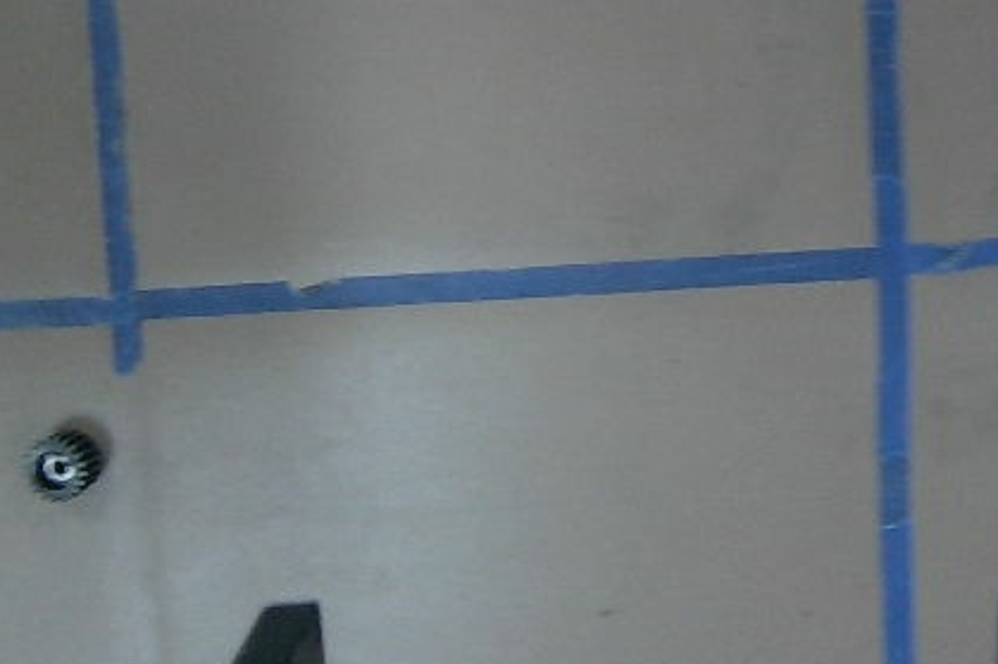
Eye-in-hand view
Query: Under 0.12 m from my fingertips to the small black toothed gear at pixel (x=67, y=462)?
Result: No
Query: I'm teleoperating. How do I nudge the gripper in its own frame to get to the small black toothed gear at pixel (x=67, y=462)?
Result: 0.178 m left; 0.043 m down; 0.200 m forward
